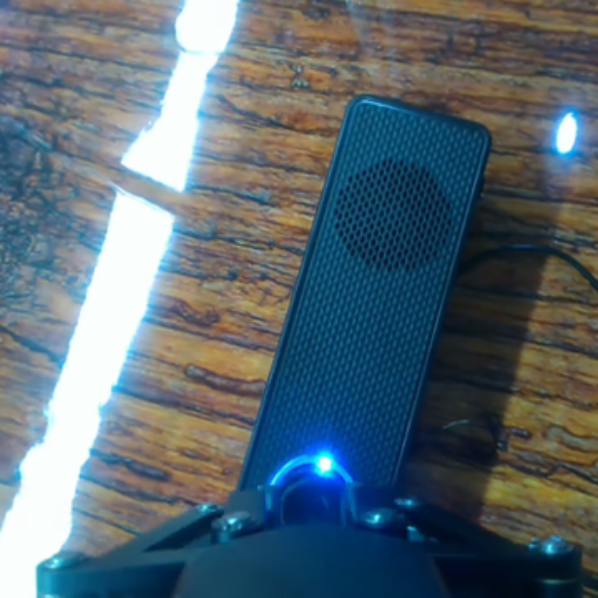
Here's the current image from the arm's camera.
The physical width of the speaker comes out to 0.06 m.
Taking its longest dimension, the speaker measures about 0.14 m.
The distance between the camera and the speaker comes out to 0.29 m.
